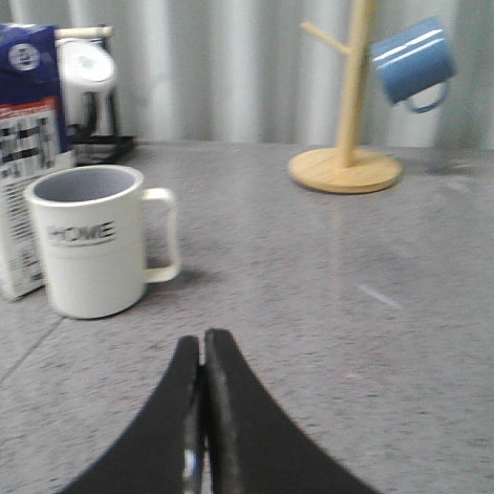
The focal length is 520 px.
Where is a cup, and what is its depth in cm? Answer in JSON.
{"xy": [84, 208], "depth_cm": 35.1}
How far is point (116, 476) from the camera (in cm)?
6.4
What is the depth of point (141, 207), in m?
0.386
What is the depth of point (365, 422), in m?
0.291
